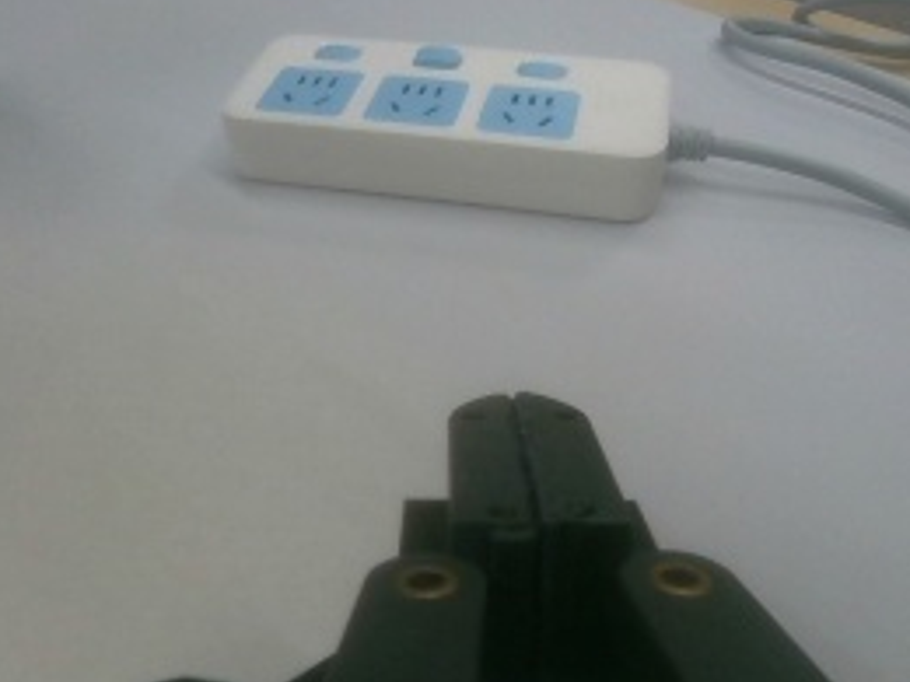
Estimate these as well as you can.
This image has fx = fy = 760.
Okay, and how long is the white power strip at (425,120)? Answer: Maybe 16.1 centimetres.
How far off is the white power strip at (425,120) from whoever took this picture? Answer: Depth: 27.7 centimetres.
